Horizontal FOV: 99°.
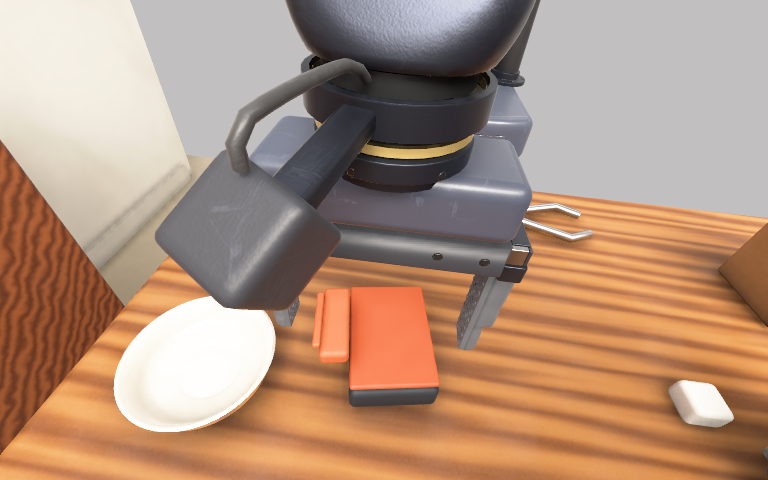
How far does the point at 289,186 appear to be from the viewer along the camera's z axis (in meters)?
0.075

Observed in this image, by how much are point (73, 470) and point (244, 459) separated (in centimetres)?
11.0

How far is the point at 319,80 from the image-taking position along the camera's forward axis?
0.237 feet

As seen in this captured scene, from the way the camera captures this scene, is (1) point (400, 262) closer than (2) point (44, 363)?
Yes

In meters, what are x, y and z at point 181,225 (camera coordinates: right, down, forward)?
(-0.037, -0.003, 0.061)

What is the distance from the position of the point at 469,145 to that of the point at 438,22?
46 millimetres

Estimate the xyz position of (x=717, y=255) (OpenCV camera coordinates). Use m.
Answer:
(0.437, 0.020, 0.435)

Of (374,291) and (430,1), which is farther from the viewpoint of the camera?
(374,291)

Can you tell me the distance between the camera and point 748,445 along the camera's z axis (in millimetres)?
263

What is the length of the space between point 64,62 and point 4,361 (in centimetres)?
124.6

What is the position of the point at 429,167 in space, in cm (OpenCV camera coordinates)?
(1.5, -2.4, 11.2)

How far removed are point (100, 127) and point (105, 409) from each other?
5.002ft

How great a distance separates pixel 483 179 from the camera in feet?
0.408

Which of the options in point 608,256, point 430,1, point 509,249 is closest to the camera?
point 430,1

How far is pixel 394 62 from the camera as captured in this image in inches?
3.58

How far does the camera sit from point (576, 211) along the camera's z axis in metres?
0.468

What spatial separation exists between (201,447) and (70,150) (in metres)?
1.489

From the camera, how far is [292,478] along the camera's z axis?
227 mm

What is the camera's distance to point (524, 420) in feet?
0.870

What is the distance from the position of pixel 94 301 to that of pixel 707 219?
3.135 ft

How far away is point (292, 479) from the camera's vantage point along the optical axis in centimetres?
22.6

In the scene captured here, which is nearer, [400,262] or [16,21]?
[400,262]

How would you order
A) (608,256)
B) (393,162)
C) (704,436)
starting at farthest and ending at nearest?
(608,256) > (704,436) > (393,162)
